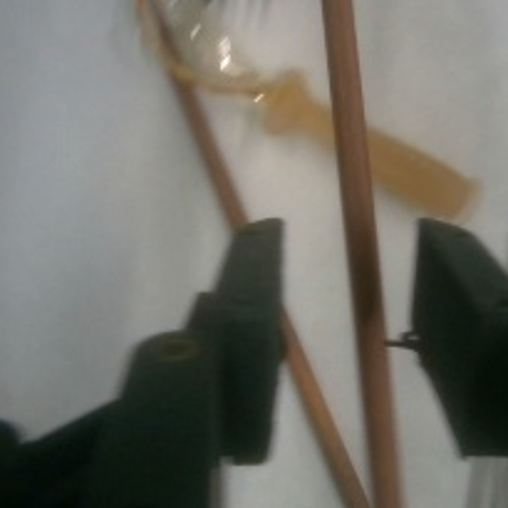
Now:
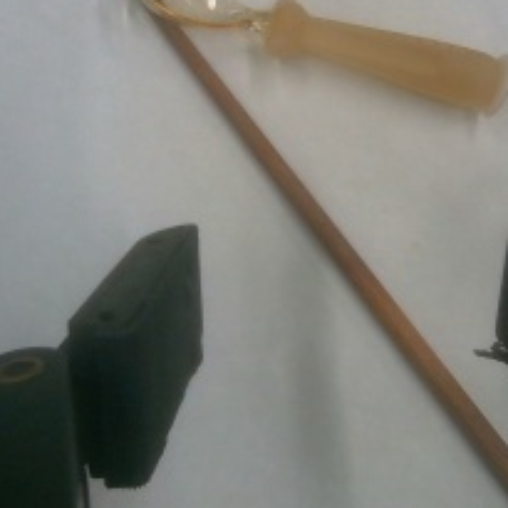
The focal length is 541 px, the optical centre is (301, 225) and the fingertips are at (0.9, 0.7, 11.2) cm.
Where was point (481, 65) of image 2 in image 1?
[453, 185]
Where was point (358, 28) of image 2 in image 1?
[353, 122]
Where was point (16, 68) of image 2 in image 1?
[16, 80]
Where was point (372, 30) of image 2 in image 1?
[366, 128]
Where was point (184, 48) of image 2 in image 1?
[186, 93]
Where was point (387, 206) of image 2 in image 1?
[332, 286]
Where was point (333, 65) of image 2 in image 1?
[321, 147]
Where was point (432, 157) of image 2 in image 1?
[384, 249]
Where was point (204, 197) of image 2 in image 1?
[171, 246]
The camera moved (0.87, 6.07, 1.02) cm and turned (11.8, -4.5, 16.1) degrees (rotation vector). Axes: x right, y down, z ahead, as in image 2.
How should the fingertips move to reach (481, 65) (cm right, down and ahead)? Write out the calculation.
Match in image 1: (453, 185)
Lens distortion: small
Corrected for the turn = (453, 185) rotated by (-11.8, 4.5, -16.1) degrees = (497, 248)
Shift in y = 248 − 65 = 183 px
Pixels from centre = 248 − 225 = 23 px
Depth = (focal length × move down − pixels from centre × move ahead) / shift = (541 × 6.07 − 23 × 1.02) / 183 = (3283.87 − 23.46) / 183 = 3260.41 / 183 = 17.8 cm
Right of the camera = (x − centre x) × depth / focal length = (481 − 301) × 17.8 / 541 = 5.9 cm
Down from the camera = (y − centre y) × depth / focal length = (65 − 225) × 17.8 / 541 = -5.3 cm
From the fingertips = (right, down, depth) − fingertips = (5.9, -5.3, 17.8) − (0.9, 0.7, 11.2) = (5.0, -6.0, 6.6) cm
If I closed now, would that point be between the fingertips? no
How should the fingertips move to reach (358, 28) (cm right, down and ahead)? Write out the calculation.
Match in image 1: (353, 122)
Lens distortion: small
Corrected for the turn = (353, 122) rotated by (-11.8, 4.5, -16.1) degrees = (379, 217)
Shift in y = 217 − 28 = 189 px
Pixels from centre = 217 − 225 = -8 px
Depth = (focal length × move down − pixels from centre × move ahead) / shift = (541 × 6.07 − (-8) × 1.02) / 189 = (3283.87 − (-8.16)) / 189 = 3292.03 / 189 = 17.4 cm
Right of the camera = (x − centre x) × depth / focal length = (358 − 301) × 17.4 / 541 = 1.8 cm
Down from the camera = (y − centre y) × depth / focal length = (28 − 225) × 17.4 / 541 = -6.3 cm
From the fingertips = (right, down, depth) − fingertips = (1.8, -6.3, 17.4) − (0.9, 0.7, 11.2) = (0.9, -7.0, 6.2) cm
If I closed now, would that point be between the fingertips? no
